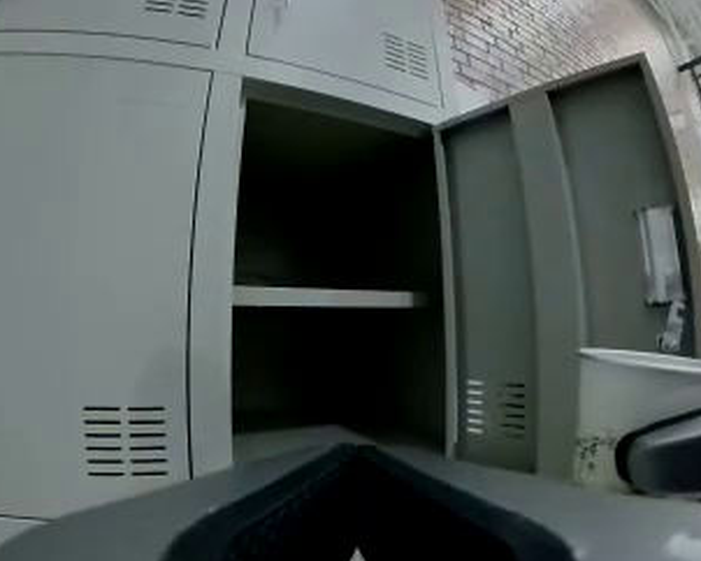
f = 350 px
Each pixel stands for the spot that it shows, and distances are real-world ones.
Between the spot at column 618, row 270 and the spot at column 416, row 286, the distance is 255 millimeters.
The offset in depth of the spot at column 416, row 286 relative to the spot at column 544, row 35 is -875 millimeters.
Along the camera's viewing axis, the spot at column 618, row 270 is 282 millimeters out.
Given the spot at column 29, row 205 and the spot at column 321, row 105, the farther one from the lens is the spot at column 321, row 105.
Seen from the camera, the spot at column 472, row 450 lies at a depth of 372 millimeters.
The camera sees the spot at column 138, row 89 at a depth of 271 millimeters.
